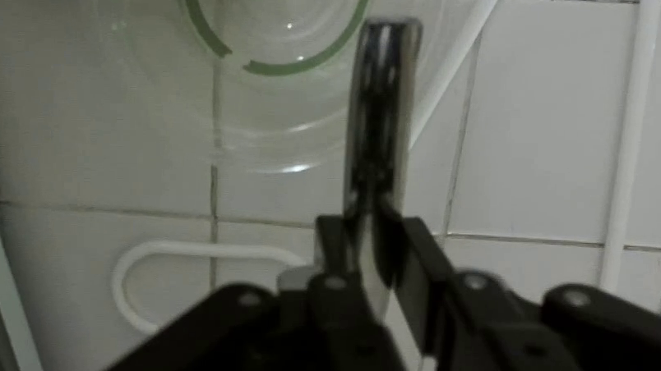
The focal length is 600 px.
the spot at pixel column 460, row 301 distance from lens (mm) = 124
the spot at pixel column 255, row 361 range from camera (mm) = 117
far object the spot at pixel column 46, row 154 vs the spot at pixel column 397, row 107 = spot at pixel column 46, row 154
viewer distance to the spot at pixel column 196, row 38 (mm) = 268
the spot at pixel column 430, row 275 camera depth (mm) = 138
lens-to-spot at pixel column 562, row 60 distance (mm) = 277
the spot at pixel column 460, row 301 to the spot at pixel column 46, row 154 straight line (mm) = 236
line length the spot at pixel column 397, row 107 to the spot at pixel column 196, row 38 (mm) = 136
